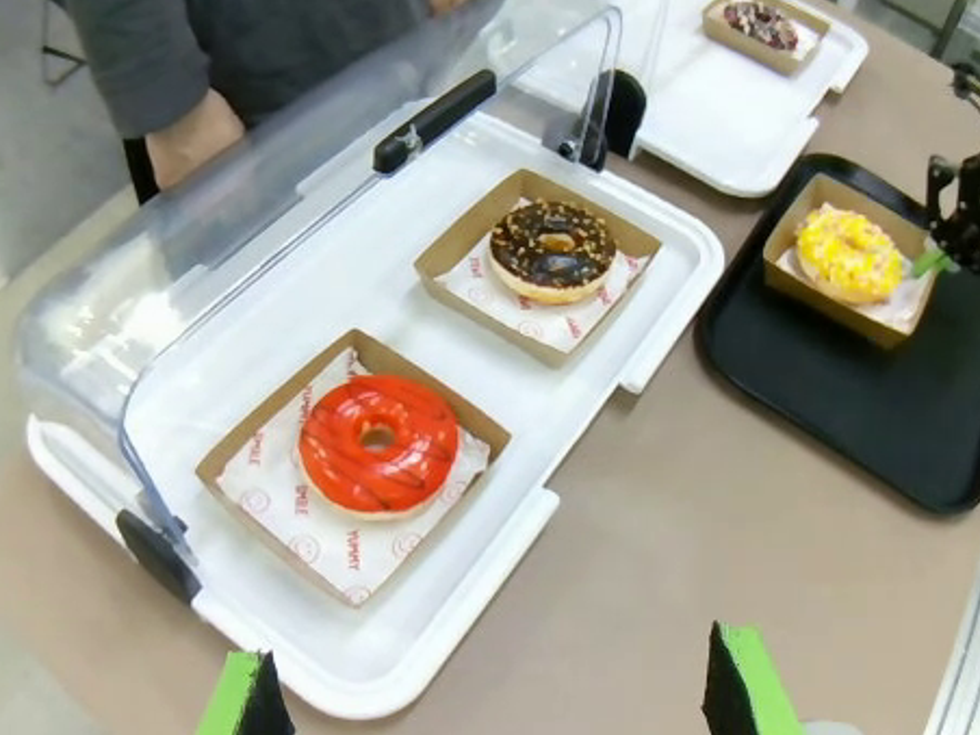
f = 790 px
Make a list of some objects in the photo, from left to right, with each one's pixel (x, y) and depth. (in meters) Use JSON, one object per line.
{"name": "red frosted donut", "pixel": [376, 445], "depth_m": 0.464}
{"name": "white plastic tray", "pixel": [376, 660], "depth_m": 0.419}
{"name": "cardboard food tray", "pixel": [462, 235], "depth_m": 0.569}
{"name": "chocolate donut", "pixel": [558, 252], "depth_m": 0.562}
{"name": "chocolate donut", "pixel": [766, 24], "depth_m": 0.786}
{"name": "yellow frosted donut", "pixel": [844, 254], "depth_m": 0.563}
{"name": "cardboard food tray", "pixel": [909, 239], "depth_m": 0.635}

